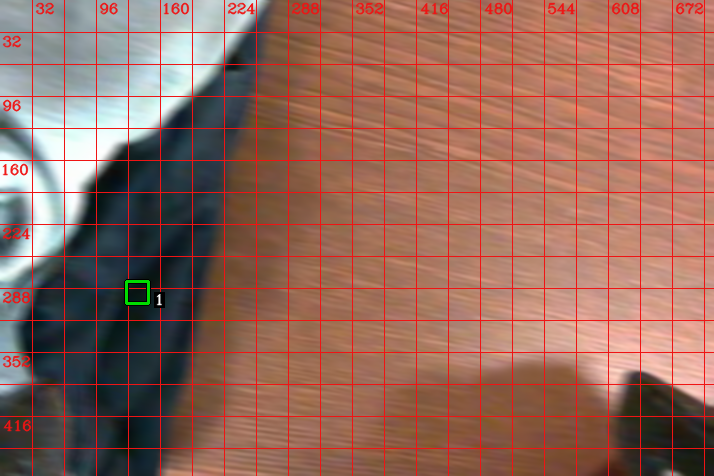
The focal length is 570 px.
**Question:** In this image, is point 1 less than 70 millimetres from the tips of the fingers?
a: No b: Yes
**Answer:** a

